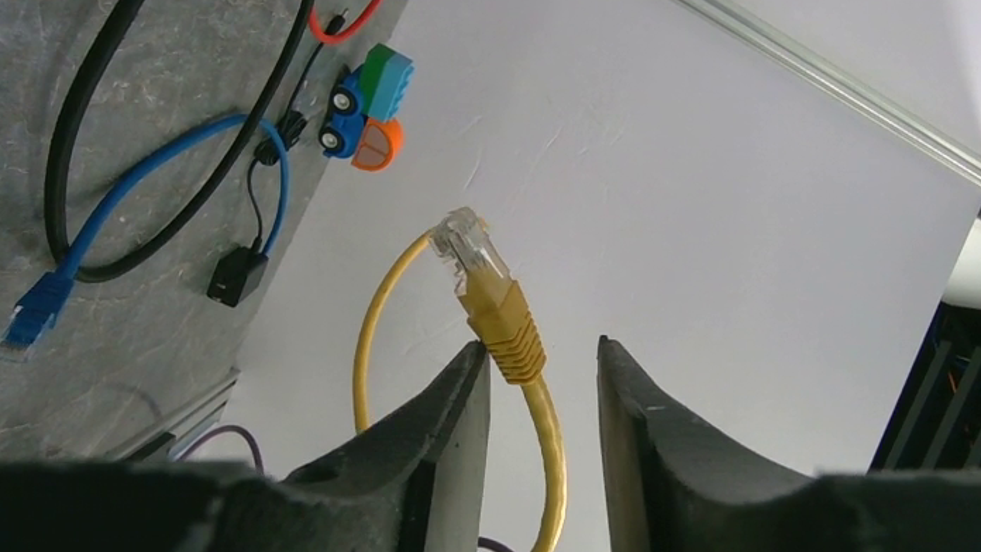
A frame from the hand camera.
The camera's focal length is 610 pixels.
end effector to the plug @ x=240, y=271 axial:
24.8 centimeters.
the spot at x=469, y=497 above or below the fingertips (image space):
Below.
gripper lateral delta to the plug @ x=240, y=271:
25.8 centimeters left.
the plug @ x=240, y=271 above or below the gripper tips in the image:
Above.
